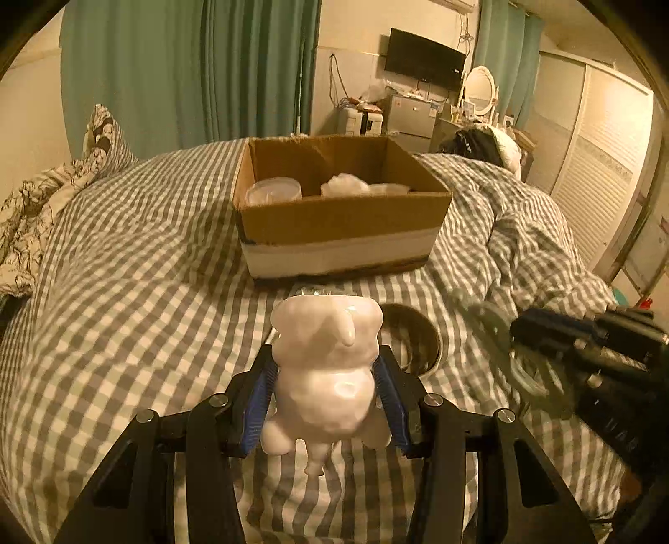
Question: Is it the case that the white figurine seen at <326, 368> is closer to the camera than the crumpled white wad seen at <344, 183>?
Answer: Yes

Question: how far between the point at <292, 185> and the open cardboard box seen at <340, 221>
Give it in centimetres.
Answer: 7.9

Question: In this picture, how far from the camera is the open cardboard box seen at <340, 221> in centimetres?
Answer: 22.5

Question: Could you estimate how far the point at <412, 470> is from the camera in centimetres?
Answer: 14.6

